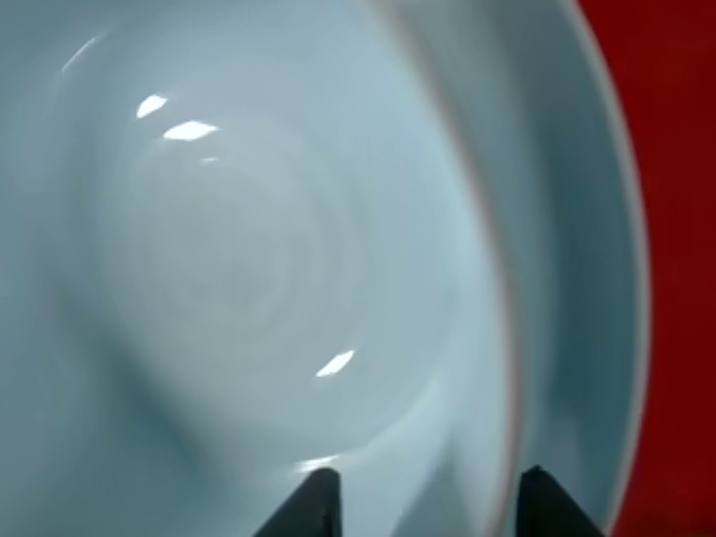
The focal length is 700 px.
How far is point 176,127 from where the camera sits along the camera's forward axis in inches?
5.31

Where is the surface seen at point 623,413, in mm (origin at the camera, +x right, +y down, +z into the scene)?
(42, 23, 106)

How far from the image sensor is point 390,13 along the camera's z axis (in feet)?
0.37

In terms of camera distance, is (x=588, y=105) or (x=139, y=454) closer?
(x=588, y=105)

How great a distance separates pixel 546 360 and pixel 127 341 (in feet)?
0.28

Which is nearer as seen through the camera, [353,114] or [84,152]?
[353,114]

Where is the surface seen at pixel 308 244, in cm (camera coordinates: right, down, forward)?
(-0.9, -0.4, 13.0)

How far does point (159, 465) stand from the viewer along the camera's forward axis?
15.0 centimetres

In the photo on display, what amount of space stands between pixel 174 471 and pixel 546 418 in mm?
81

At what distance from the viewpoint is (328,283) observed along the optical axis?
0.13 metres

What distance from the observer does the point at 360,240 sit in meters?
0.13

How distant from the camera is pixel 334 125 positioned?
12.3cm

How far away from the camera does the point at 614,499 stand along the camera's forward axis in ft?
0.36

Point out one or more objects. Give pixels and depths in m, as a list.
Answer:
- pale blue plate [582,232]: 0.109 m
- light blue bowl [180,251]: 0.141 m

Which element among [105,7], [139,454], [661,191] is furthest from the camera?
[139,454]

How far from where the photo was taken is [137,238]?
5.65 inches

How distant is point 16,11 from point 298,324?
0.07m

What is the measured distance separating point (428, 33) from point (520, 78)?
0.02 metres
